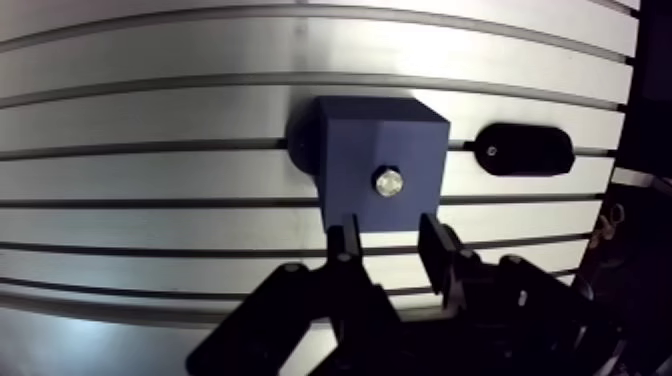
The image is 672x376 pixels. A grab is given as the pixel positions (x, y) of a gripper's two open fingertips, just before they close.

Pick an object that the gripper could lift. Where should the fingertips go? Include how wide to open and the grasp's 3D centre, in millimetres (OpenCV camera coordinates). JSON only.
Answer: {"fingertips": [[520, 183], [531, 117]], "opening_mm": 62, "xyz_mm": [177, -35, 297]}

